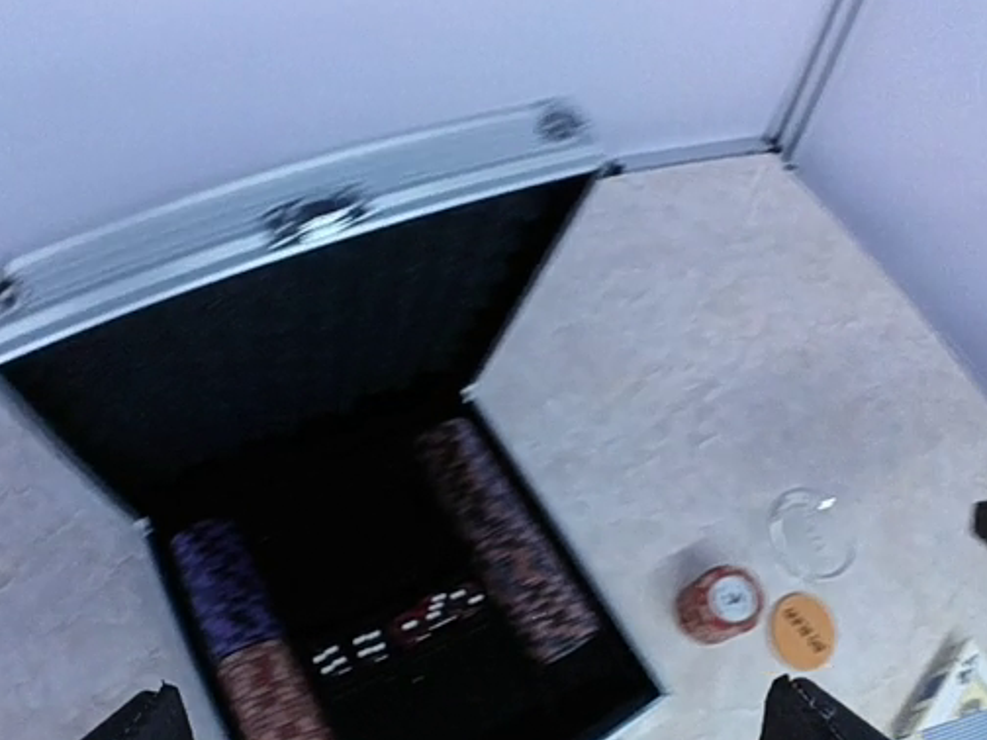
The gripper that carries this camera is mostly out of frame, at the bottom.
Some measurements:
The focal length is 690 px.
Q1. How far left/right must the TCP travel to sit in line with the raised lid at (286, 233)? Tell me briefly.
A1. 1.9 inches to the left, approximately.

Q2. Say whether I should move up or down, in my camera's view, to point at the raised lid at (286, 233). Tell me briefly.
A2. Up, in the image.

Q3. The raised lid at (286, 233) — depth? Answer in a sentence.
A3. I'd estimate 7.1 inches.

